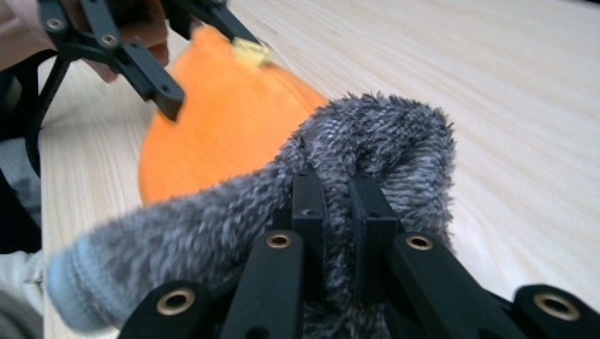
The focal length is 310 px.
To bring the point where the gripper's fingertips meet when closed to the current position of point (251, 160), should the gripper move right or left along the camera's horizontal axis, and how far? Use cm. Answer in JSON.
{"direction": "left", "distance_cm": 3.1}

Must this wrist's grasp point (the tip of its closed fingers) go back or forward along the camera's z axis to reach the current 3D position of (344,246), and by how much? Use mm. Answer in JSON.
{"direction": "back", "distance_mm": 32}

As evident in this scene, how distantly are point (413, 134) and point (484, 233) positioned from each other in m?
0.14

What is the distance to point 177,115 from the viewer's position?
0.15 metres

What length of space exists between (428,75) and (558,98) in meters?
0.11

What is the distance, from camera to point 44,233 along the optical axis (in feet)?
0.74

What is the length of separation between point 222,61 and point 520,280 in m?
0.20

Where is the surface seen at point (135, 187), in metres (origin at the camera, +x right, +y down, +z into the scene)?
(-0.133, 0.014, 0.248)

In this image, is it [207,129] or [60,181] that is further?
[60,181]

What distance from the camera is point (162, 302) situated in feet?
0.18

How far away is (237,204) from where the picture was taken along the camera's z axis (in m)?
0.08

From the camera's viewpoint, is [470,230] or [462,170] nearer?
[470,230]

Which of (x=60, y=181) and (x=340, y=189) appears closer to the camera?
(x=340, y=189)

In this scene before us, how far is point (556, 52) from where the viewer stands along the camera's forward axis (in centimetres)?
30.7

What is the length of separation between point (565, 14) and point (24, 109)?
62.9cm

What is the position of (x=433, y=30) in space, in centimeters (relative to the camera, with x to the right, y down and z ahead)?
(16.0, -16.6, 36.4)

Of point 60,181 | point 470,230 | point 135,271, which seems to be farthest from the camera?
point 60,181

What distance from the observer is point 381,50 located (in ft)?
1.14

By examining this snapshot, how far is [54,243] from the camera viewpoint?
8.63 inches

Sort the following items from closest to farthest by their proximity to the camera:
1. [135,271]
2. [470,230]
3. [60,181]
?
[135,271] < [470,230] < [60,181]

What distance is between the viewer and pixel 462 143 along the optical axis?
240 millimetres

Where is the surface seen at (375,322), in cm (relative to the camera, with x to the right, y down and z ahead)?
(1.9, 3.9, 7.7)

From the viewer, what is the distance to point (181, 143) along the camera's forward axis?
0.15 meters

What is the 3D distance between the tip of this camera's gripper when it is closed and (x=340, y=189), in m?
0.03

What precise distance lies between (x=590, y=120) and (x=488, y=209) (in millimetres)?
131

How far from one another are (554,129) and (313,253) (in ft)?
0.86

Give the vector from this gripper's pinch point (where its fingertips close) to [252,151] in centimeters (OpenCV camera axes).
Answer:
(-3.0, -1.5, 2.9)
